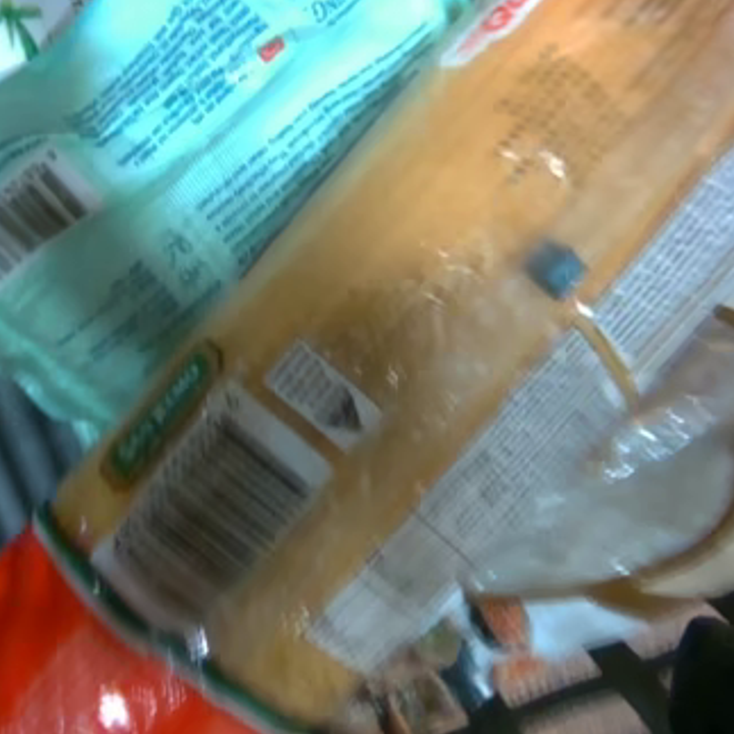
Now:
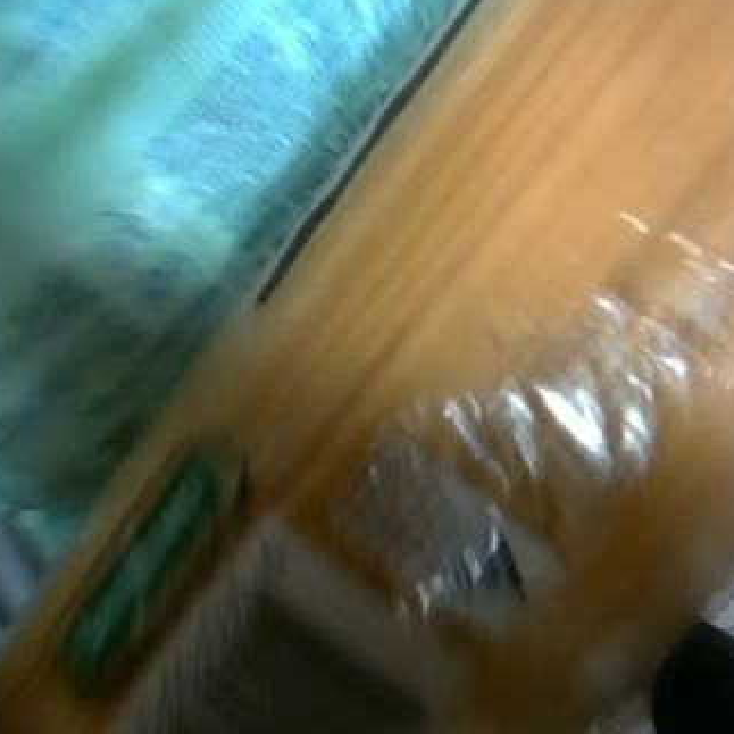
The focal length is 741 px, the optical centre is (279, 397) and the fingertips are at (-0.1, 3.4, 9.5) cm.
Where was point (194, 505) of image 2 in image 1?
[193, 379]
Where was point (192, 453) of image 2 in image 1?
[197, 352]
